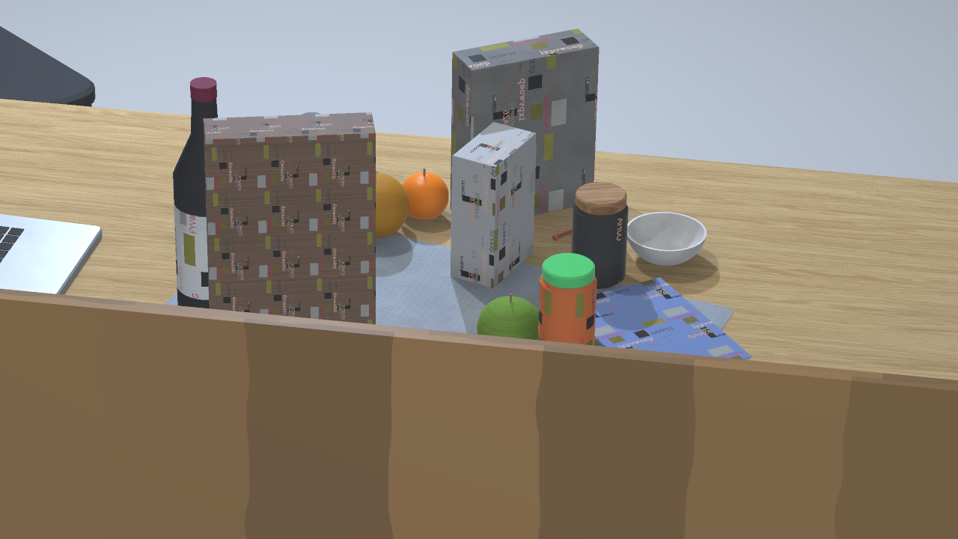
Could you tell me how far apart the bowl seen at <665, 237> and the box seen at <292, 215> really are? Tell me briefly.
About 0.6 m, straight-line.
Depth reading at the bowl seen at <665, 237>? Tell me briefly.
Estimated at 3.8 m.
Depth of the spot at pixel <304, 243> from the viewer? Tell me briefly.
Close to 3.5 m.
Can you tell if the jar seen at <602, 230> is closer to the camera than the spot at pixel <832, 10>?
Yes
What's the difference between how far the spot at pixel <295, 105> is and how far the spot at pixel <436, 504> is from the camera? Tell me briefly.
Depth difference is 2.4 m.
Report the depth value at the box seen at <292, 215>. Tell me briefly.
Depth: 3.5 m.
Find the depth of the spot at pixel <248, 336>. Tell me briefly.
I'd say 3.2 m.
